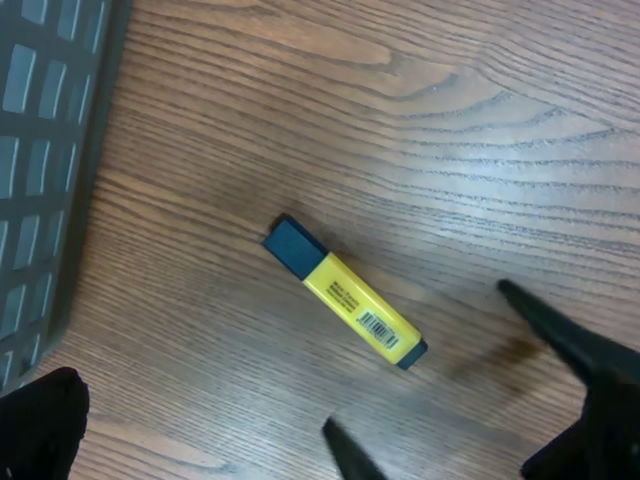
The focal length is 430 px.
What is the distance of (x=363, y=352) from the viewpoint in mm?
273

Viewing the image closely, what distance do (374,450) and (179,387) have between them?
0.442 feet

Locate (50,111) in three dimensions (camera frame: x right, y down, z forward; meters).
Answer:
(-0.123, -0.058, 0.194)

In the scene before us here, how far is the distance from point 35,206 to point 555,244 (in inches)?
10.95

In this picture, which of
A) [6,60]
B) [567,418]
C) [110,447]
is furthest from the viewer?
[110,447]

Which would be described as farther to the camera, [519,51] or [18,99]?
[519,51]

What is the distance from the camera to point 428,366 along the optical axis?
0.888 ft

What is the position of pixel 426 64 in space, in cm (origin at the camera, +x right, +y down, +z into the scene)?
(6.1, -10.0, 24.8)

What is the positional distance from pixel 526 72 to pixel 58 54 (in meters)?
0.239

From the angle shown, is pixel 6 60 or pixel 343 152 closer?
pixel 6 60

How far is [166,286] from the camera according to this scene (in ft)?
0.913

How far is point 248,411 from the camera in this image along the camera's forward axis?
28.5 cm

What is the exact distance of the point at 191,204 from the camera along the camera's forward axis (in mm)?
270

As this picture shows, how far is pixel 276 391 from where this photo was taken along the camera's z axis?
11.08 inches

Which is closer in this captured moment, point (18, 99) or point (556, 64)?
point (18, 99)

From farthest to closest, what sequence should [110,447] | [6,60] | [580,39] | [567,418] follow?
[110,447], [567,418], [580,39], [6,60]

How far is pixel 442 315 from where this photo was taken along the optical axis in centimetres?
26.6

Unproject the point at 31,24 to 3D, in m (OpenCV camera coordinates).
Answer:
(-0.113, -0.085, 0.168)

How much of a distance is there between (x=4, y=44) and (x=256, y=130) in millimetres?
130

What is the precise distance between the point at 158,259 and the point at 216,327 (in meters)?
0.058

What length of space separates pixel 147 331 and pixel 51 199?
10.9cm

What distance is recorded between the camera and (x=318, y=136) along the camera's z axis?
0.258 meters

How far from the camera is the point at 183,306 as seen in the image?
27.9 centimetres
